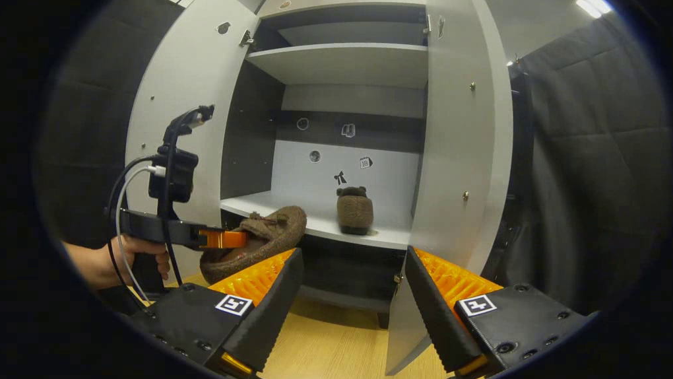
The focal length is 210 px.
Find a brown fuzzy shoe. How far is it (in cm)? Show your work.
Pixel: (353, 202)
Opposite edges: (337, 211), (373, 210)
Size in the image = √((373 - 337)² + (211 - 210)²) = 36 px
Real size ≈ 7.2 cm
Distance from the camera = focal length × real size / size in the image = 210 × 7.2 / 36 = 42.0 cm
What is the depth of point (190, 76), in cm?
29.9
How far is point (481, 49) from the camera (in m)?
0.117
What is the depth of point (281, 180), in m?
0.721
